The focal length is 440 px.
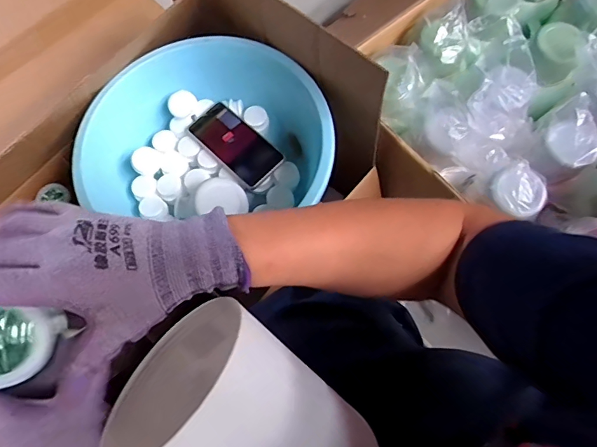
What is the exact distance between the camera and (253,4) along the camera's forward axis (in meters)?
0.626

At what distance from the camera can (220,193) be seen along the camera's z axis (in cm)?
65.6

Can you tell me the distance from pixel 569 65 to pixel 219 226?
811 mm

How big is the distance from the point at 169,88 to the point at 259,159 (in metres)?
0.201

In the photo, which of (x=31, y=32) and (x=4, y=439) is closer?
(x=4, y=439)

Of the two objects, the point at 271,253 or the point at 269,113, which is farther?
the point at 269,113

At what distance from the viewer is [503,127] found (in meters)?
0.721

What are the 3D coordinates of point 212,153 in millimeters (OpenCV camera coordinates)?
(-137, -112, 709)

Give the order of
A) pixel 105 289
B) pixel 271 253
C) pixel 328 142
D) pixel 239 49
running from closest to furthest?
pixel 105 289
pixel 271 253
pixel 328 142
pixel 239 49

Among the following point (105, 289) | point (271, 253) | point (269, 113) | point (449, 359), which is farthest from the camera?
point (269, 113)

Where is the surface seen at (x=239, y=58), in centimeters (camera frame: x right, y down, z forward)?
(-9.3, -26.1, 70.0)

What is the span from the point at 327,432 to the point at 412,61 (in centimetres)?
66.1

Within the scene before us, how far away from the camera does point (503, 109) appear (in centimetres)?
72.9

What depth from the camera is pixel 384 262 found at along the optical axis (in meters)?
0.332

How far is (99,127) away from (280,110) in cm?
28.3

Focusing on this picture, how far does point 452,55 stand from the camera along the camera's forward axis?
769mm

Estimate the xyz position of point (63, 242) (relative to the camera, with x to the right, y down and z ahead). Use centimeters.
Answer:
(-14.7, 1.2, 27.8)

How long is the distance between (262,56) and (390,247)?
0.463m

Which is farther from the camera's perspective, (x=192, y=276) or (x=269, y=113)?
(x=269, y=113)

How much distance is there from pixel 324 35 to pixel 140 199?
14.73 inches

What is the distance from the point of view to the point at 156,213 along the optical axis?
692 mm

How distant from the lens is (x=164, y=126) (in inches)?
30.11

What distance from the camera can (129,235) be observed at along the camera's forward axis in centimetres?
29.7
